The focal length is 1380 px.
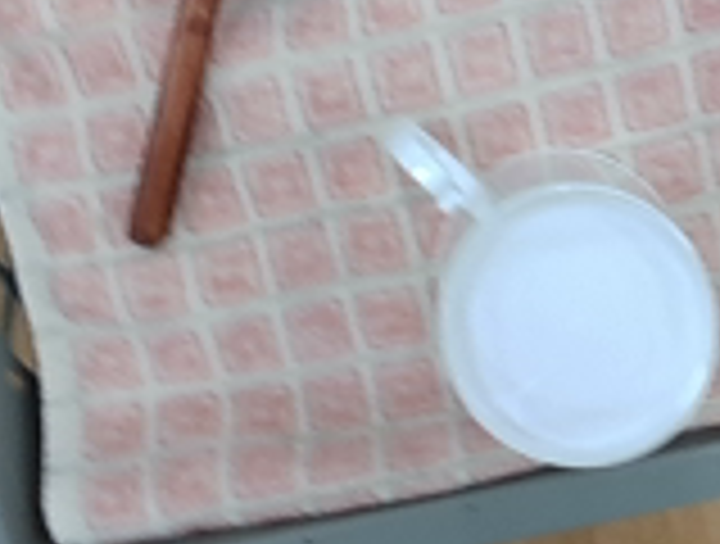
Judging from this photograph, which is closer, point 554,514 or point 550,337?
point 550,337

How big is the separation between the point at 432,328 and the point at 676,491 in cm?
8.4

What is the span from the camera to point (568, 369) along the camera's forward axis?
0.325m

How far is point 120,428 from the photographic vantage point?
0.423 meters

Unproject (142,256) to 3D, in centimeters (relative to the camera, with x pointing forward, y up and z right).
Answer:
(41.4, 0.5, -6.3)

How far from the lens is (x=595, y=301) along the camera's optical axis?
0.323 metres

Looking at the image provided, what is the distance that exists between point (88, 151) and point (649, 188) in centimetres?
16.4

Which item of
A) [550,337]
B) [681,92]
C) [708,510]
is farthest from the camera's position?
[708,510]

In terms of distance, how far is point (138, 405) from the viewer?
1.394ft

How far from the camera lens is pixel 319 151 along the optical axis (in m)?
0.401

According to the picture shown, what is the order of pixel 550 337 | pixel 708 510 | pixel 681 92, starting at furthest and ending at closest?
pixel 708 510 > pixel 681 92 > pixel 550 337

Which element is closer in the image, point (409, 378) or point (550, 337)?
point (550, 337)

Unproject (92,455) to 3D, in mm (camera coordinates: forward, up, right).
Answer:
(419, -53, -78)

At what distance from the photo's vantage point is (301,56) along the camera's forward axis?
0.394 meters

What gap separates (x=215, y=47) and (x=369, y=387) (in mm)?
109

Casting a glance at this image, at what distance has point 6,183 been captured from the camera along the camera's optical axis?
42.0 cm

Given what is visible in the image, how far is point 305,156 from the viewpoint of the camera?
40.2 cm

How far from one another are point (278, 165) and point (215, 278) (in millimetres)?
39

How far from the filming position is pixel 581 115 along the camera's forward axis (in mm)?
390

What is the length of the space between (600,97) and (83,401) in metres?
0.178

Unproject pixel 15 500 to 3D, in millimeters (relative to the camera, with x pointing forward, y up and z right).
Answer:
(418, -66, -99)

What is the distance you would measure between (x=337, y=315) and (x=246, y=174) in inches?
1.93
